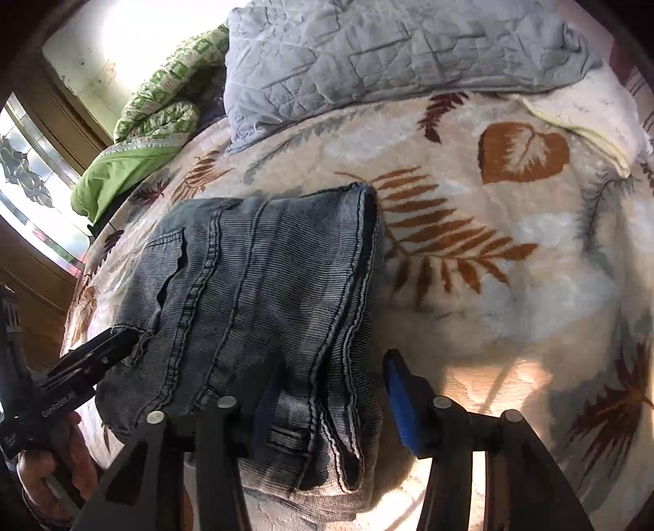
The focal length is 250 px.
Operator: In three-dimensional space, how far apart are the surface at (538, 316) and the surface at (487, 409)? A rough figure will do. Spell it out.
Robot: six centimetres
Operator: In three-dimensional space, how far apart are the surface at (488, 137) and the surface at (329, 471)? A rough figure will do. Spell it out.
Robot: thirty-two centimetres
Operator: In three-dimensional space, how far apart are the surface at (445, 268) and the surface at (175, 354)? A rough figure will do. Spell it out.
Robot: eighteen centimetres
